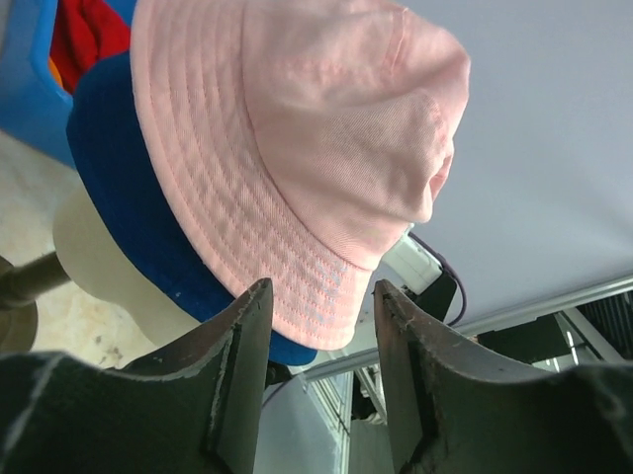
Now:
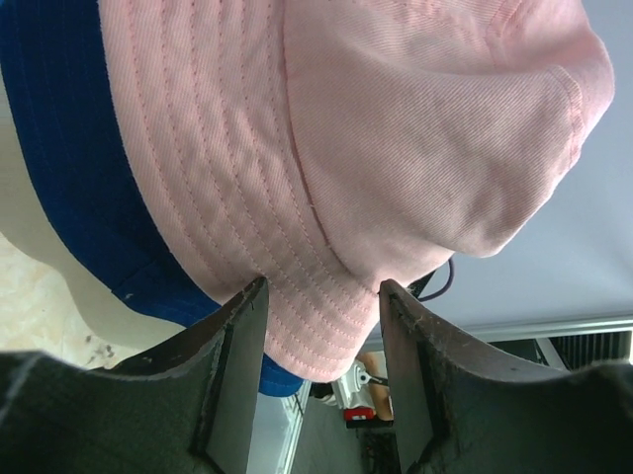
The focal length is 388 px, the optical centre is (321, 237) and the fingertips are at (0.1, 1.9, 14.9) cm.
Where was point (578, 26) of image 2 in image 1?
[452, 52]
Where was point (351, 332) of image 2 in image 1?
[346, 301]
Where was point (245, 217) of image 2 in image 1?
[247, 225]
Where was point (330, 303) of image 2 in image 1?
[326, 282]
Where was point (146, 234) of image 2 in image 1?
[184, 249]
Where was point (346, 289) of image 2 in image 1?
[333, 266]
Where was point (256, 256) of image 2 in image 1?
[262, 255]
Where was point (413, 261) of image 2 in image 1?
[371, 229]
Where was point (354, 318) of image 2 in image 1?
[345, 289]
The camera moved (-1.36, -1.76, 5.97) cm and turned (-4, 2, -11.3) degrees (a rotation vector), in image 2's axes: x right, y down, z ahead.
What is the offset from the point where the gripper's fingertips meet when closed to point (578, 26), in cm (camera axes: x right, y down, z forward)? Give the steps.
In image 1: (452, 52)
Lens distortion: small
Without the rotation = (452, 52) rotated by (4, -2, 11.3) degrees = (478, 49)
Parallax in x = 478 - 578 = -100 px
Pixels from centre = 478 - 321 = 157 px
Depth = (focal length * move right - pixels from centre * move ahead) / parallax = (388 * (-1.36) - 157 * 5.97) / (-100) = (-527.68 - 937.29) / (-100) = -1464.97 / (-100) = 14.6 cm
Right of the camera ~ 9.8 cm
Down from the camera ~ -8.1 cm
From the fingertips = (right, down, depth) - fingertips = (9.8, -8.1, 14.6) - (0.1, 1.9, 14.9) = (9.7, -10.0, -0.3) cm
Between the fingers? no
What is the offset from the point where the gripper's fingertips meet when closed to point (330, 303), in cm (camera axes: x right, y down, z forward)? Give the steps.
In image 1: (326, 282)
Lens distortion: small
Without the rotation = (326, 282) rotated by (4, -2, 11.3) degrees = (306, 254)
Parallax in y = 254 - 303 = -49 px
Pixels from centre = 254 - 237 = 17 px
Depth = (focal length * move down - pixels from centre * move ahead) / parallax = (388 * (-1.76) - 17 * 5.97) / (-49) = (-682.88 - 101.49) / (-49) = -784.37 / (-49) = 16.0 cm
Right of the camera = (x - centre x) * depth / focal length = (330 - 321) * 16.0 / 388 = 0.4 cm
Down from the camera = (y - centre y) * depth / focal length = (303 - 237) * 16.0 / 388 = 2.7 cm
From the fingertips = (right, down, depth) - fingertips = (0.4, 2.7, 16.0) - (0.1, 1.9, 14.9) = (0.3, 0.8, 1.1) cm
Between the fingers? maybe
